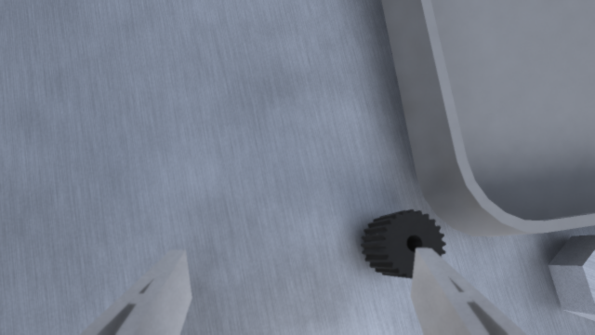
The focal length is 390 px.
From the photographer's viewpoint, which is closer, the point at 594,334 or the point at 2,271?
the point at 2,271

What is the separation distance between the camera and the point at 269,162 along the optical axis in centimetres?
15.6

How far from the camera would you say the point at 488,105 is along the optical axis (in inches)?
6.94

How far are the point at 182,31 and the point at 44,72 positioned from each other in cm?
5.4

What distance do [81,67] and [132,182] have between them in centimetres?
5.0

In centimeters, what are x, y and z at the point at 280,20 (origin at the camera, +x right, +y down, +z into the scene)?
(-0.7, -6.4, 17.0)

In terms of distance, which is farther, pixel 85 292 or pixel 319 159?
pixel 319 159

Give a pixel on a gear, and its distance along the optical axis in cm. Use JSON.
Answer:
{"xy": [393, 239], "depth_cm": 13.5}

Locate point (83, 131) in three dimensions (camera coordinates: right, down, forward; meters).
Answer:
(-0.080, -0.013, 0.145)

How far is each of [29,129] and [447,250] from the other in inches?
6.59

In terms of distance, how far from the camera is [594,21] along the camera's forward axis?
7.83 inches

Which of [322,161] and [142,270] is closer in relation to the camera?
[142,270]

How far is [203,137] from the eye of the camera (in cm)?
15.3

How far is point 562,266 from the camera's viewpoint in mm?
160

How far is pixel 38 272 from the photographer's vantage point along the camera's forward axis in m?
0.13

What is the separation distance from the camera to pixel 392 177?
164 millimetres

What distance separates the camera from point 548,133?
17.9 cm

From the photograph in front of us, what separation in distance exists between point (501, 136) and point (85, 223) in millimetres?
173

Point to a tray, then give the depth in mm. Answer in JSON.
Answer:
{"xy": [501, 110], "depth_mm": 177}
